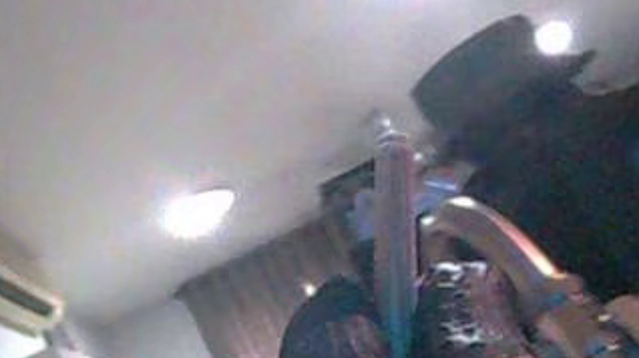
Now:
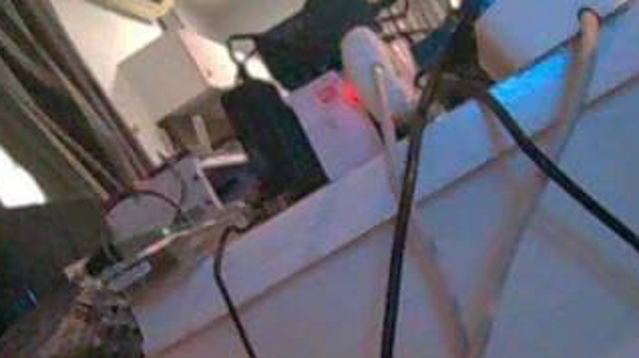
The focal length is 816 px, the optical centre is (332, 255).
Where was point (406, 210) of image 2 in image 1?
out of view
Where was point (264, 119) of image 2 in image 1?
out of view
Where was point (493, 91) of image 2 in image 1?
out of view
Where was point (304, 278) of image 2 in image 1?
out of view
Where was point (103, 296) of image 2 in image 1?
on the gripper
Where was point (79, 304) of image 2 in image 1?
on the gripper
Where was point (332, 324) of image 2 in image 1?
out of view
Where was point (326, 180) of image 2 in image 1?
out of view
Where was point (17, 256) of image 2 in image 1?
out of view
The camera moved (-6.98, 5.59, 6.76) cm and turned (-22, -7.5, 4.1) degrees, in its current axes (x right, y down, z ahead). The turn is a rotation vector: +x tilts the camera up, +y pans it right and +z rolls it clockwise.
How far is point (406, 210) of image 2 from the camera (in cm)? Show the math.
Match in image 1: out of view, so can't triangulate
Depth ~ 41.7 cm
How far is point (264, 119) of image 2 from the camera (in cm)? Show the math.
Match in image 1: out of view, so can't triangulate
Depth ~ 52.4 cm
